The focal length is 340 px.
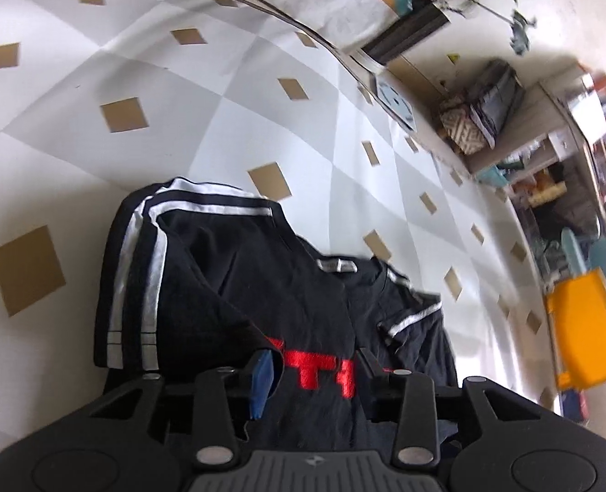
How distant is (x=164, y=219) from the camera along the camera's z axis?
22.9 centimetres

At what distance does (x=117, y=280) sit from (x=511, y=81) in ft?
7.040

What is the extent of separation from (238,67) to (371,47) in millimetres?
1180

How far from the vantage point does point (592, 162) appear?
1381 millimetres

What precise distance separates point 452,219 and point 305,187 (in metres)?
0.409

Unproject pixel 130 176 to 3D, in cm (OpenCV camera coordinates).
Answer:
(-14.3, -6.0, 25.5)

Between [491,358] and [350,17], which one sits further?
[350,17]

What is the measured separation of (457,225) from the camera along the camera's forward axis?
66.3cm

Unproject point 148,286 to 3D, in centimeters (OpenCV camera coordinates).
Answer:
(-7.7, 1.9, 15.7)

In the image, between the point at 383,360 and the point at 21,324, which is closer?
the point at 21,324

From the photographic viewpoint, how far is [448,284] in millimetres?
502

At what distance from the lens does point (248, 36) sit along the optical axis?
456 millimetres

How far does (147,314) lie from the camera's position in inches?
6.03

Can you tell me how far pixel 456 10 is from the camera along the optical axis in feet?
3.748

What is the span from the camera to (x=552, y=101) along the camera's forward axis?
1.466 meters

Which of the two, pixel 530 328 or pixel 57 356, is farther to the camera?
pixel 530 328

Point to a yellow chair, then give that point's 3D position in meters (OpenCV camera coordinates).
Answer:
[587, 328], at (0.694, 0.184, 0.603)

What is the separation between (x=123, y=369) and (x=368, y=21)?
1.481 meters
